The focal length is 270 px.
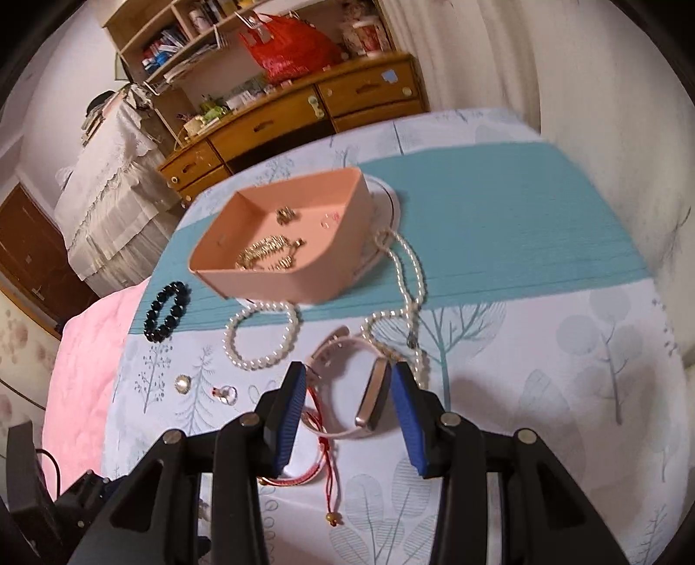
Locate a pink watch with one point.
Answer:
[369,387]

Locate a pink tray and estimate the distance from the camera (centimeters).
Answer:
(282, 283), 19.6 centimeters

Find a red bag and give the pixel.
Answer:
(287, 44)

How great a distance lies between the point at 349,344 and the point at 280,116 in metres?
0.970

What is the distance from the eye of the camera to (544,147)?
231 millimetres

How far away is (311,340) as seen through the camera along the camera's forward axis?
199mm

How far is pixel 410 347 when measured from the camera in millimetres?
170

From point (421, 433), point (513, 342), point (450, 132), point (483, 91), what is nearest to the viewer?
point (421, 433)

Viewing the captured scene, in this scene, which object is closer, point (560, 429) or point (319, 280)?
point (560, 429)

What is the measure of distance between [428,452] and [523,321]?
0.425 ft

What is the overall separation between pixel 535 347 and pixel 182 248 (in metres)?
0.486

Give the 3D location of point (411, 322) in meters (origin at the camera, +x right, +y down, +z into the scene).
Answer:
(0.043, 0.016, 0.177)

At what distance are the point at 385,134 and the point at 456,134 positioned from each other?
0.367 ft

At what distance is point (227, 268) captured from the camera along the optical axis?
283 mm

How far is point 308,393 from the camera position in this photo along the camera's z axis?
175 millimetres

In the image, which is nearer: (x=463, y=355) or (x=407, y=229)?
(x=463, y=355)

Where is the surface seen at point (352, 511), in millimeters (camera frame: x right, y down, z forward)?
(2, 127, 122)

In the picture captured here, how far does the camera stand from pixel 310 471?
0.466 ft

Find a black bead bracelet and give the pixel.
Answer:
(167, 311)

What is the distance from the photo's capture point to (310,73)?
779 mm

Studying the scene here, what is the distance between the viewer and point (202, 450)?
0.062 m

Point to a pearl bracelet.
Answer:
(261,337)

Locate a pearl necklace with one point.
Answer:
(406, 300)
